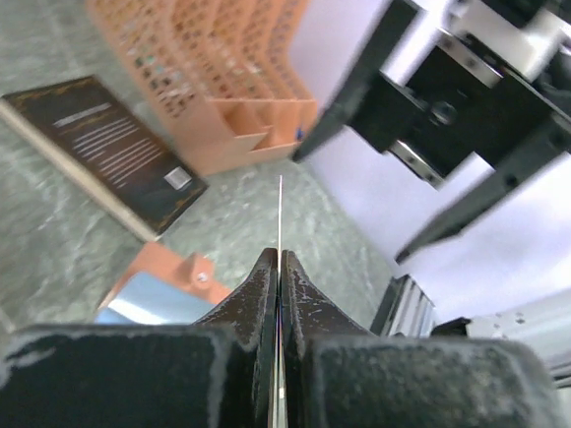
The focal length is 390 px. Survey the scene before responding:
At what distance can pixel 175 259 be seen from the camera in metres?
0.375

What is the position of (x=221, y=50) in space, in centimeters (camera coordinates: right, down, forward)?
(-11.2, -28.3, 66.2)

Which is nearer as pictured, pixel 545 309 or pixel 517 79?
pixel 517 79

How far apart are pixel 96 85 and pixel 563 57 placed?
49.5 centimetres

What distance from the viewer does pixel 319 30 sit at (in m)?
0.746

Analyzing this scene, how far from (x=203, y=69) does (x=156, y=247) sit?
1.162 feet

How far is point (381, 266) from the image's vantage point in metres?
0.779

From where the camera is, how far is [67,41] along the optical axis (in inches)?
19.95

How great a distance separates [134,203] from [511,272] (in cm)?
69.3

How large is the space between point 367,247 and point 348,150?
20.5 centimetres

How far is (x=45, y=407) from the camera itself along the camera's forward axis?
0.098 ft

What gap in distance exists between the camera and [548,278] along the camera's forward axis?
28.04 inches

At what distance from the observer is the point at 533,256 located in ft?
2.337

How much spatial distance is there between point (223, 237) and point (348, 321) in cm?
43.8

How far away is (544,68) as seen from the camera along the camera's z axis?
0.905ft

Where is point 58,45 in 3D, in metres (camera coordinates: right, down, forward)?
(-0.294, -0.218, 0.492)

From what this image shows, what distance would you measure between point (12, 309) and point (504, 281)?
79.1 cm

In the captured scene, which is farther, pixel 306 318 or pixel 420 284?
pixel 420 284

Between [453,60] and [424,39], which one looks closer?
[453,60]

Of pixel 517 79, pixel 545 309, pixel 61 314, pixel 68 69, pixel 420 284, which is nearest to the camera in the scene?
pixel 517 79

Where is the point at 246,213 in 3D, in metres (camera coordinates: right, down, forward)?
(-0.058, -0.001, 0.574)

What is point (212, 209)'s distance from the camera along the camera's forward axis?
1.728 ft

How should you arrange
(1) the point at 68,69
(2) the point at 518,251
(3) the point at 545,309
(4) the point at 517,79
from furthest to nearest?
(2) the point at 518,251 → (1) the point at 68,69 → (3) the point at 545,309 → (4) the point at 517,79
